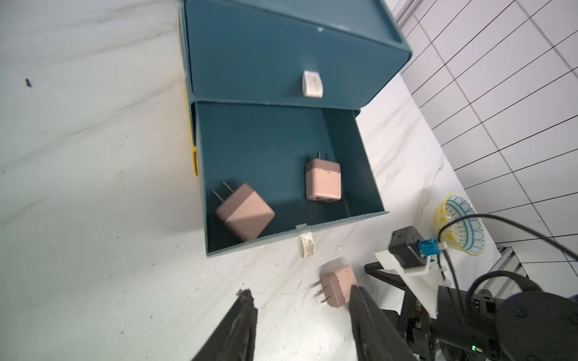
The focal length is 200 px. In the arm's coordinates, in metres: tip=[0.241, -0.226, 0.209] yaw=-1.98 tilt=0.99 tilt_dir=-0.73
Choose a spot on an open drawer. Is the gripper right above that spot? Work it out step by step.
Open drawer: pixel (344, 149)
Where the gripper would land: (231, 289)
Error right in the image ≈ 0.112 m
Error up in the image ≈ 0.160 m
Image right, in the arm's axes = (cos(yaw), sin(yaw)) = (cos(-1.98), sin(-1.98)) = (-0.398, -0.917)
Image up, in the arm's axes = (-sin(yaw), cos(yaw)) = (0.917, -0.398)
Move = error right * image right + error up * image up = 0.112 * (-0.398, -0.917) + 0.160 * (0.917, -0.398) = (0.102, -0.166) m
Target = tip + move = (0.241, -0.226) + (0.102, -0.166) = (0.343, -0.392) m
Length of the move = sqrt(0.102^2 + (-0.166)^2) = 0.195 m
Lined up (within 0.02 m)? 0.195 >= 0.02, so no
